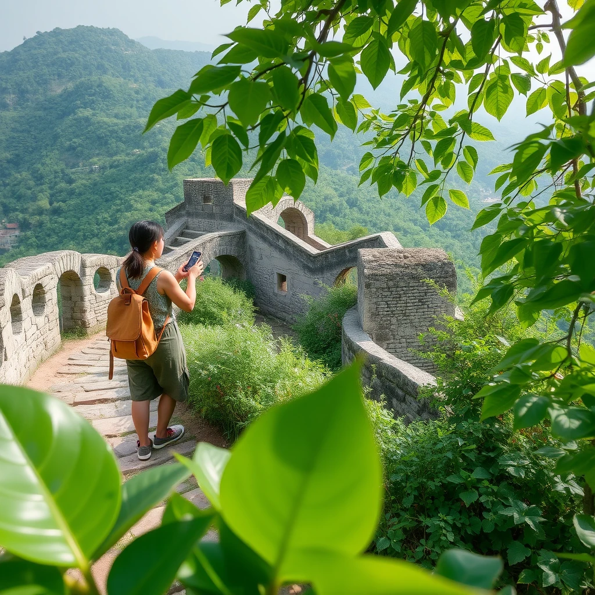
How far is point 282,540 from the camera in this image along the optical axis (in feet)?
0.97

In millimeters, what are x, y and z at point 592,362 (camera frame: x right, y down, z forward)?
(692, 153, 1089)

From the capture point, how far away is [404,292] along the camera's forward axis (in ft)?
25.7

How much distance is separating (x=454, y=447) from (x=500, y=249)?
180 cm

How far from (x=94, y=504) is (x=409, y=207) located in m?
40.5

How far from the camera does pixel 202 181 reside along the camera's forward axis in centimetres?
1644

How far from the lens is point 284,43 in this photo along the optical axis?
92cm

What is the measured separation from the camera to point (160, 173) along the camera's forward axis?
36.7 meters

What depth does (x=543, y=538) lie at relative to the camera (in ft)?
7.39

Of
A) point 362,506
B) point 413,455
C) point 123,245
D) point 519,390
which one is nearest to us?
point 362,506

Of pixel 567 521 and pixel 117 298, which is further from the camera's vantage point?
pixel 117 298

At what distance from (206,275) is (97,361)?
6666 millimetres

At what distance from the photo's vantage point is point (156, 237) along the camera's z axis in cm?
324

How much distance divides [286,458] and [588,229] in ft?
3.92

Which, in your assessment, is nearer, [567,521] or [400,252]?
[567,521]

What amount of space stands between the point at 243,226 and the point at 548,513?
1367cm

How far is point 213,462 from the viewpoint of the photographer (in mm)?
447

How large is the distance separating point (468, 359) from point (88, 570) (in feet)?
11.4

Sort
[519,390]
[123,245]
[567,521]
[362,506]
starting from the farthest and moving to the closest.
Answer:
[123,245] → [567,521] → [519,390] → [362,506]

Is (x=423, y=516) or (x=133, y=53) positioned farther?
(x=133, y=53)

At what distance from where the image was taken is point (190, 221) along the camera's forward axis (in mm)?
17000

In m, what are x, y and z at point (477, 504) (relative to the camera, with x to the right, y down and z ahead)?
(1.02, 1.17, 2.62)

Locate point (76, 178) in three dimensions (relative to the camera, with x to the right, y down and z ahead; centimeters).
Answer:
(-1920, -1040, 4041)
